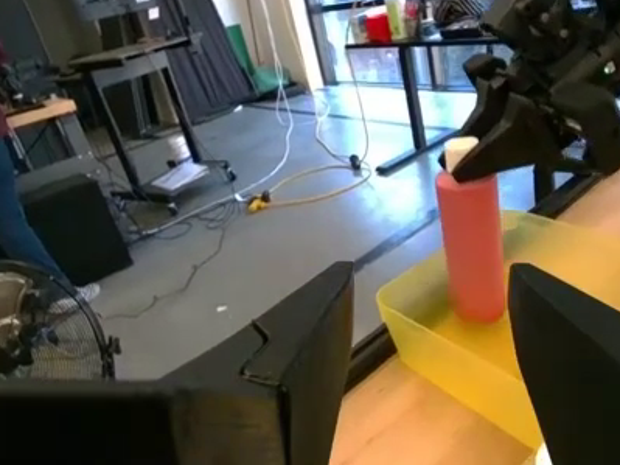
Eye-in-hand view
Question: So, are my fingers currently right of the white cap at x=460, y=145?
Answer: no

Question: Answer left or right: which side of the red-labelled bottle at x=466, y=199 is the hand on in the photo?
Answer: left

